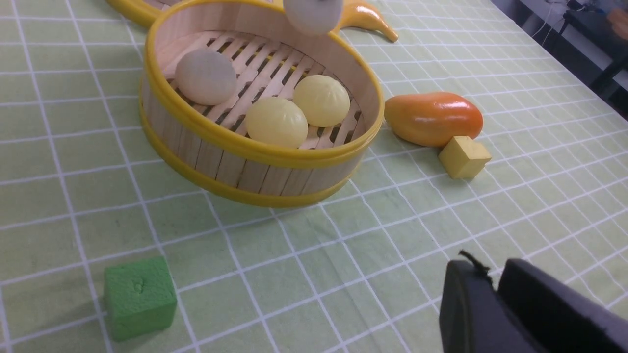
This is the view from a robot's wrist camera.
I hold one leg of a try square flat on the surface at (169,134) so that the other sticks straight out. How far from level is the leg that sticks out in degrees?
1°
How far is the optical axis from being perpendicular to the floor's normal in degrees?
42°
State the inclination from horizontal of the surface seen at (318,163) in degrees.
84°
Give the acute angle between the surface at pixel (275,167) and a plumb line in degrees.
2°
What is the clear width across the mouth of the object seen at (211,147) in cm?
20.7 cm
